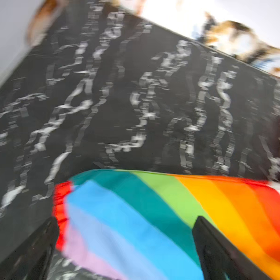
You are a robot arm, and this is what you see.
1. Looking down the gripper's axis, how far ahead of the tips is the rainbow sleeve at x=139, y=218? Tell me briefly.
About 7.6 cm along the axis.
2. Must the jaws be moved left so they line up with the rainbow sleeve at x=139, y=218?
No.
